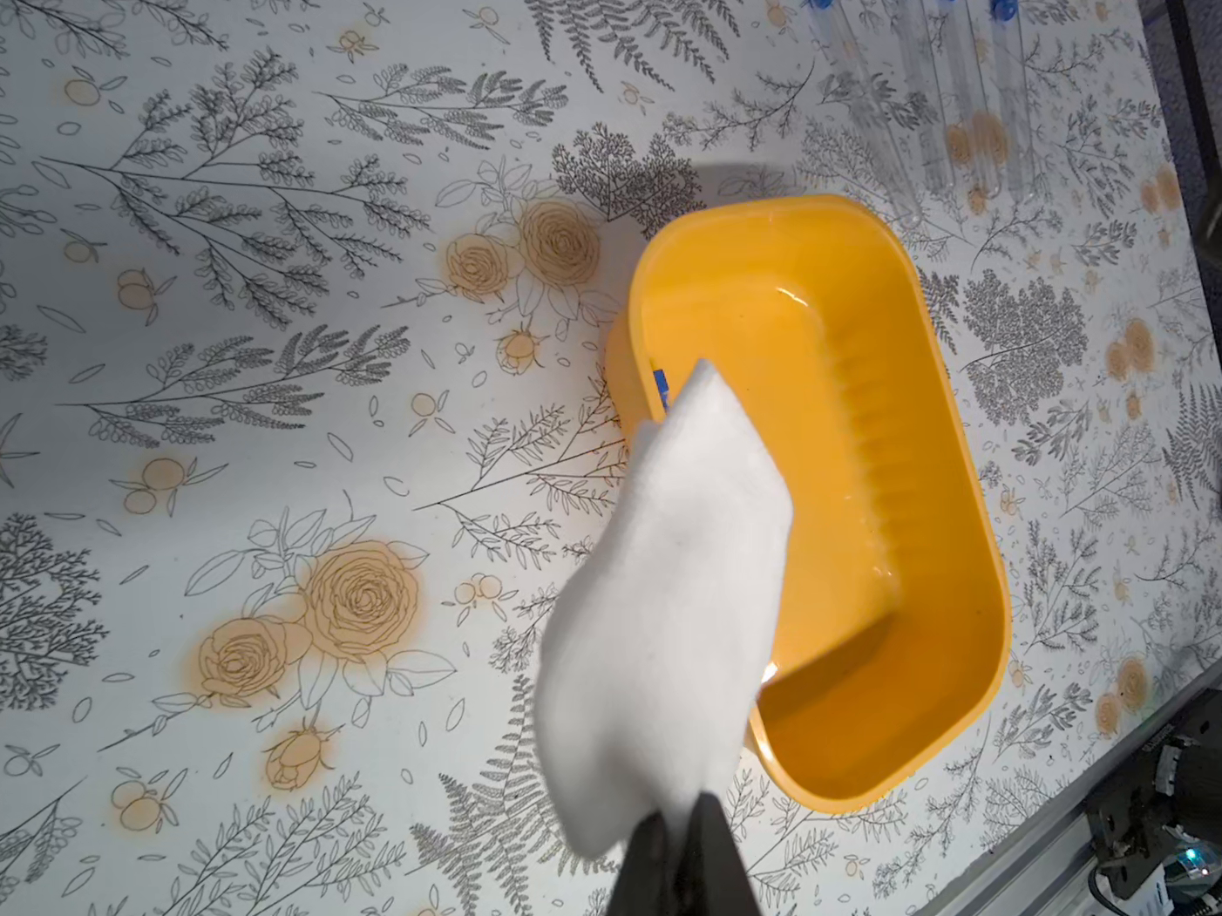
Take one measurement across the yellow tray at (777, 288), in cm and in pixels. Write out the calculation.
True span ≈ 24.4 cm
Edge pixels: (725, 206), (899, 782)
Span in pixels = sqrt((899 - 725)^2 + (782 - 206)^2) = 602 px
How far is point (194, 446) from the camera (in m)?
0.213
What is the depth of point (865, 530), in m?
0.345
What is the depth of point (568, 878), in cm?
25.5
